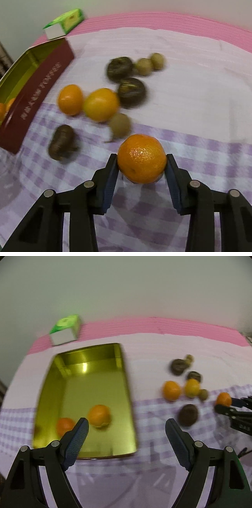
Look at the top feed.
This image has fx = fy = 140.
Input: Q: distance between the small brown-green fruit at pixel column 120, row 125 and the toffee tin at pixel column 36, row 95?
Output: 16.4 cm.
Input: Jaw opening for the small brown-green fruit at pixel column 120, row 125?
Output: 2.1 cm.
